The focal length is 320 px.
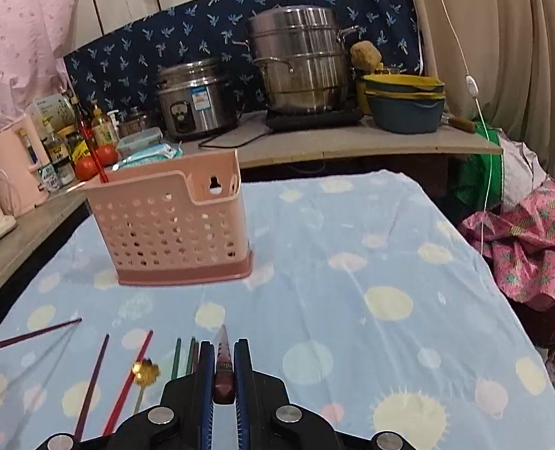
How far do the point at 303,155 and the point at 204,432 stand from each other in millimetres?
704

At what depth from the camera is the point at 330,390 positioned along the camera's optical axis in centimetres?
24.5

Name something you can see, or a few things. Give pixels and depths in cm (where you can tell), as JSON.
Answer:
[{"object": "pink patterned cloth", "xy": [547, 249]}, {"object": "blue spotted tablecloth", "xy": [380, 338], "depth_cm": 28.5}]

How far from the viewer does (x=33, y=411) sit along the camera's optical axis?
223 mm

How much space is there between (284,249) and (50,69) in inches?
51.01

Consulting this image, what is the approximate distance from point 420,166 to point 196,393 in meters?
0.88

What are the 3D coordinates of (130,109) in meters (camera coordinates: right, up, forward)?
(-0.566, 0.488, 1.159)

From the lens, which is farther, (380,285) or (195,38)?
(195,38)

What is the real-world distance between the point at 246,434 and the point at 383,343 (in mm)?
250

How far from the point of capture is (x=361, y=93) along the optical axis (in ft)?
3.29

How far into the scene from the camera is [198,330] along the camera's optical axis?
319 mm

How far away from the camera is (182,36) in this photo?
3.567 ft

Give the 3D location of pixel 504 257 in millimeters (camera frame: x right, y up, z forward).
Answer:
(628, -59, 730)

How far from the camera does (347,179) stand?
2.060ft

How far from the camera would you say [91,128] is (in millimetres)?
1071

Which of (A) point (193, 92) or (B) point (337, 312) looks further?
(A) point (193, 92)

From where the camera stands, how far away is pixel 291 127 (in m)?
0.92

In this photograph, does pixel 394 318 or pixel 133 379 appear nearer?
pixel 133 379
